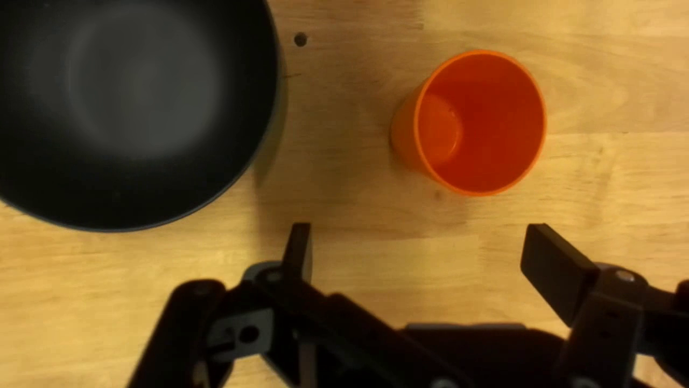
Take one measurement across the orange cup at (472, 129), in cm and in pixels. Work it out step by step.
True size: about 7.8 cm
Edge pixels: (427, 174), (530, 73)
Apparent size = sqrt((530 - 427)^2 + (174 - 73)^2) = 144 px
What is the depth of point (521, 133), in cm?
23.7
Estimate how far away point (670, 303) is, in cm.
11.1
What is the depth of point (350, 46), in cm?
28.5
